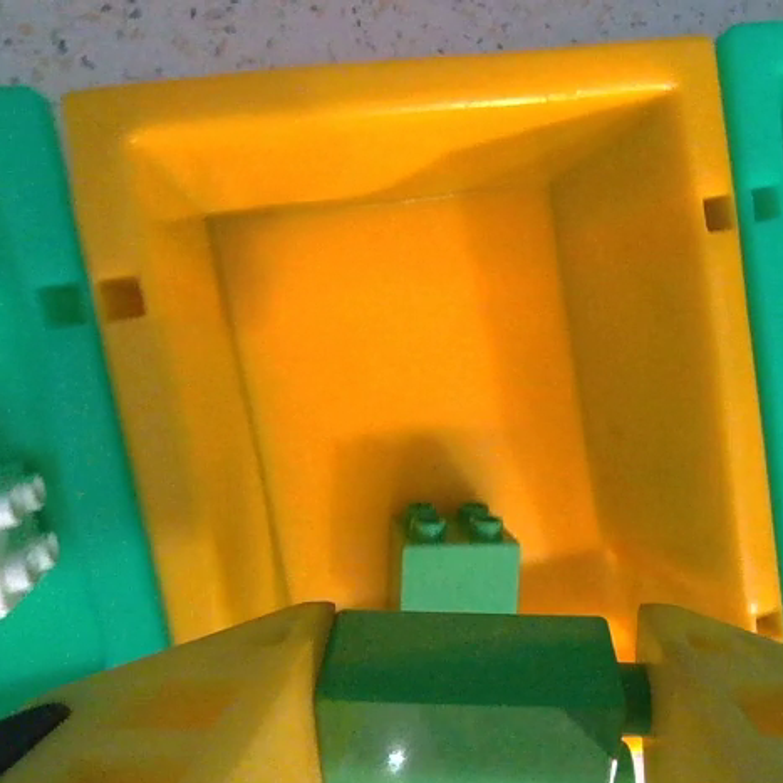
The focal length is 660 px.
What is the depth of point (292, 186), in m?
0.15
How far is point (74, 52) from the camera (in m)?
0.17
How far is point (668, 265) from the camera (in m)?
0.14
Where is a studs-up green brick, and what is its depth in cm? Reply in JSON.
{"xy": [460, 565], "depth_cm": 17.0}
